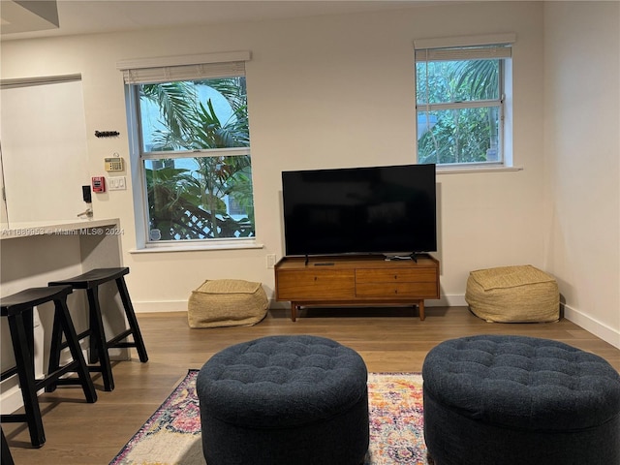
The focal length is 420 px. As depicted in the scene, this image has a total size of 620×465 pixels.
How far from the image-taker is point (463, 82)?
146 inches

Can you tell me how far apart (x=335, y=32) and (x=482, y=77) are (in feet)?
4.44

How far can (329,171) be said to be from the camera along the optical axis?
3479 millimetres

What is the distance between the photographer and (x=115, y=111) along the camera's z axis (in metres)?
3.86

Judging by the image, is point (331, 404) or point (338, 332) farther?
point (338, 332)

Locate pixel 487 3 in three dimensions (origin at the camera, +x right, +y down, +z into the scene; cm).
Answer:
(148, -190, 349)

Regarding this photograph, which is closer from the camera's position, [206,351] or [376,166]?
[206,351]

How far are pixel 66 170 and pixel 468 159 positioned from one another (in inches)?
147

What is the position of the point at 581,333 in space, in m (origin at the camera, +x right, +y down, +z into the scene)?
(1.89, 0.70, 2.91)

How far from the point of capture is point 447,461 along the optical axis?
4.52 feet

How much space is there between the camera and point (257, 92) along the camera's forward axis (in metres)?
3.73

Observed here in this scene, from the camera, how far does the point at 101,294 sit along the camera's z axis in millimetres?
2725

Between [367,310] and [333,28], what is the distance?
247 centimetres

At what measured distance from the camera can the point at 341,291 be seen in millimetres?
3375

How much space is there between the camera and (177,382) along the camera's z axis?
2.38m

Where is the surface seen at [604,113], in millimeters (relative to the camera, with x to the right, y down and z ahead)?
(1875, -757, 2678)

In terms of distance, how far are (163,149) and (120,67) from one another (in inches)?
31.4

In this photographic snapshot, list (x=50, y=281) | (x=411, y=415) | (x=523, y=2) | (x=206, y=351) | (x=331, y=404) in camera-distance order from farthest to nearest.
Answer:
1. (x=523, y=2)
2. (x=206, y=351)
3. (x=50, y=281)
4. (x=411, y=415)
5. (x=331, y=404)

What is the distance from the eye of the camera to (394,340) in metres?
2.91

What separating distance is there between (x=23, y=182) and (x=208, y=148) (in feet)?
5.91

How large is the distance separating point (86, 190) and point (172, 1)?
1.89m

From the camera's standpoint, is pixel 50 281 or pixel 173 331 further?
pixel 173 331

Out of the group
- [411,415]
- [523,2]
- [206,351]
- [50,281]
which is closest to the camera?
[411,415]
